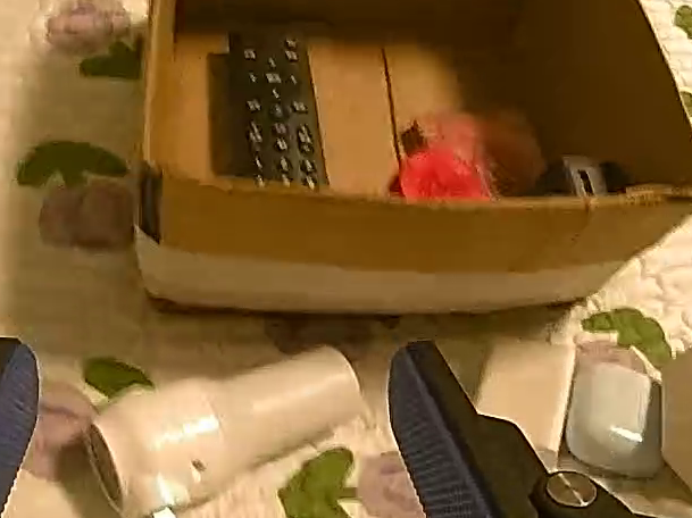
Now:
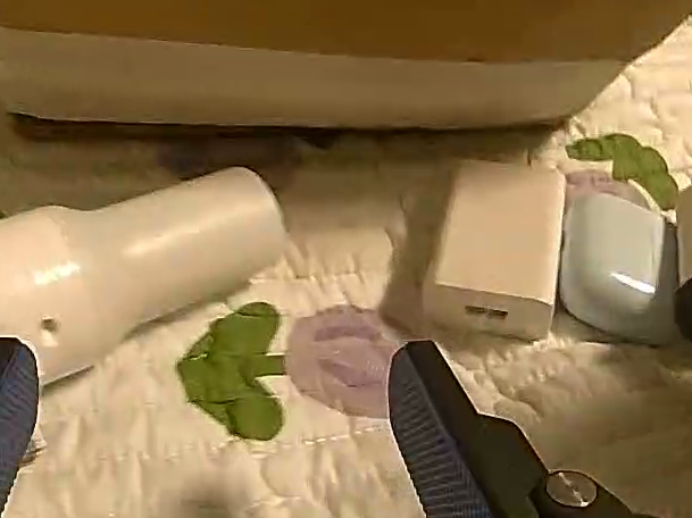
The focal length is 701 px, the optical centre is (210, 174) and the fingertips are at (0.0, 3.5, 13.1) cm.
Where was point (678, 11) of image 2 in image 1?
[669, 224]
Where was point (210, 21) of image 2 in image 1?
[317, 252]
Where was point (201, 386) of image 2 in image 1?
[296, 507]
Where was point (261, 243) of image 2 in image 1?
[344, 405]
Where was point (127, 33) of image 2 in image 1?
[256, 257]
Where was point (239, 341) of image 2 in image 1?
[323, 475]
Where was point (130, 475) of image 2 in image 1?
out of view
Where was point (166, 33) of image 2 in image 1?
[284, 258]
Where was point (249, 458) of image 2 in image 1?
out of view
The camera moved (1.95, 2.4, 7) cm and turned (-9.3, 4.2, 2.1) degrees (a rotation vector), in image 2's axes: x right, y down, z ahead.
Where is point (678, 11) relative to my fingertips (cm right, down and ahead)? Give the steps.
Same point in image 1: (669, 224)
Lens distortion: too large to triangulate
Depth by eye ≈ 17.5 cm
Right of the camera ≈ 14.3 cm
Down from the camera ≈ -5.0 cm
From the fingertips = (right, down, depth) - fingertips = (14.3, -5.0, 17.5) - (0.0, 3.5, 13.1) = (14.3, -8.5, 4.4) cm
Between the fingers? no
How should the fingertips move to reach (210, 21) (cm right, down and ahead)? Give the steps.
Same point in image 1: (317, 252)
Lens distortion: small
Without the rotation = (317, 252) rotated by (9.3, -4.2, -2.1) degrees = (265, 135)
Disparity in y = 135 - 21 = 114 px
Pixels from centre = 135 - 174 = -39 px
Depth = (focal length · move down - pixels from centre · move ahead) / disparity = (701 · 2.4 - (-39) · 7) / 114 = (1682.4 - (-273)) / 114 = 1955.4 / 114 = 17.2 cm
Right of the camera = (x - centre x) · depth / focal length = (210 - 210) · 17.2 / 701 = 0.0 cm
Down from the camera = (y - centre y) · depth / focal length = (21 - 174) · 17.2 / 701 = -3.8 cm
From the fingertips = (right, down, depth) - fingertips = (0.0, -3.8, 17.2) - (0.0, 3.5, 13.1) = (0.0, -7.3, 4.1) cm
Between the fingers? no
